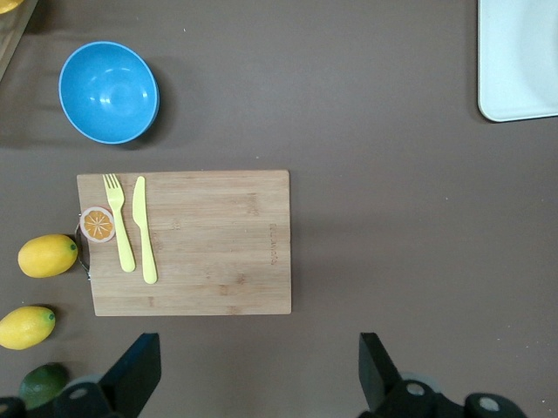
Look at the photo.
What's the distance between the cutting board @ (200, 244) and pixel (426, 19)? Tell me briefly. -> As the crow flies, the cutting board @ (200, 244) to pixel (426, 19) is 18.8 in.
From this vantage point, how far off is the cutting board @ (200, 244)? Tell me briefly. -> In this image, the depth of the cutting board @ (200, 244) is roughly 21.2 in.
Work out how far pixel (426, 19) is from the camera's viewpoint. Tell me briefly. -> Relative to the camera, pixel (426, 19) sits at a depth of 19.2 in.
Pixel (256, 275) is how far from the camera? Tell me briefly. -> The distance between the lens and pixel (256, 275) is 21.6 in.
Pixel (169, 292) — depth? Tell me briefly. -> The distance between the lens and pixel (169, 292) is 21.8 in.
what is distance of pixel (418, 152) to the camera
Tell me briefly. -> The distance from the camera to pixel (418, 152) is 20.6 in.
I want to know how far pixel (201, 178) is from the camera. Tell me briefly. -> The camera sees pixel (201, 178) at a depth of 20.5 in.
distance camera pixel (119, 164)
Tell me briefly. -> Along the camera's viewing axis, pixel (119, 164) is 20.7 in out.
